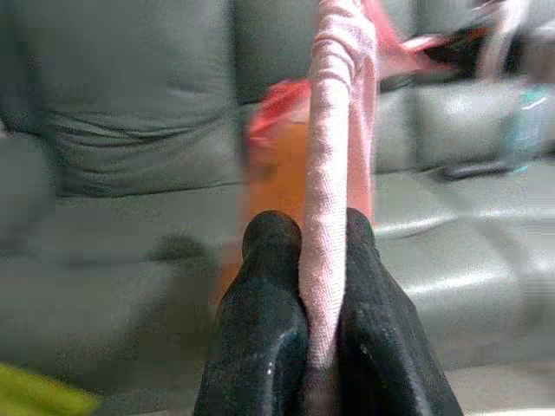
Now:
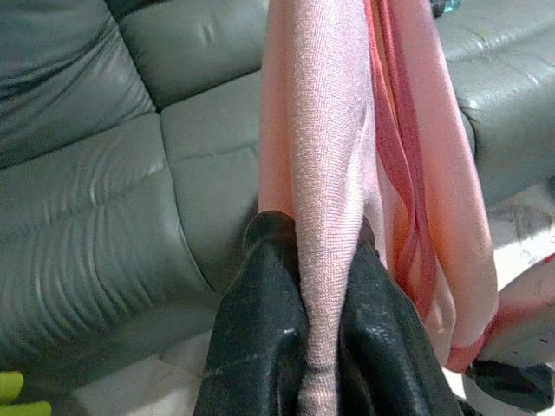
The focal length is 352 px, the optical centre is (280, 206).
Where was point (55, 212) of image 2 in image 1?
[146, 253]
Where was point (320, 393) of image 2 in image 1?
moved
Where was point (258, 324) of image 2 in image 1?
on the gripper
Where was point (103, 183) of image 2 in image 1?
[190, 238]
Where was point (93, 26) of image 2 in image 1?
[215, 107]
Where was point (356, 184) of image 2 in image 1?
moved
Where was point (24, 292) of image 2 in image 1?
[112, 320]
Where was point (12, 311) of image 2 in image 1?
[98, 334]
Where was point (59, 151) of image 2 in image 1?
[154, 197]
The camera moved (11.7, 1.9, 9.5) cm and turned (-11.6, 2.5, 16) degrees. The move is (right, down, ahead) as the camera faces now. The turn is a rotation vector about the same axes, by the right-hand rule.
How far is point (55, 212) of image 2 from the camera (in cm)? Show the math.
Same point in image 1: (146, 253)
Lens distortion: small
Without the rotation = (146, 253) rotated by (11.6, -2.5, -16) degrees = (139, 220)
Shift in x = 139 - 55 = 84 px
Pixels from centre = 139 - 280 = -141 px
Depth = (focal length × move right - pixels from centre × move ahead) / shift = (352 × 11.7 - (-141) × 9.5) / 84 = (4118.4 - (-1339.5)) / 84 = 5457.9 / 84 = 65.0 cm
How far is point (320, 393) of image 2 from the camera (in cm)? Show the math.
Same point in image 1: it moved, so can't triangulate
Estimated depth ≈ 6.0 cm
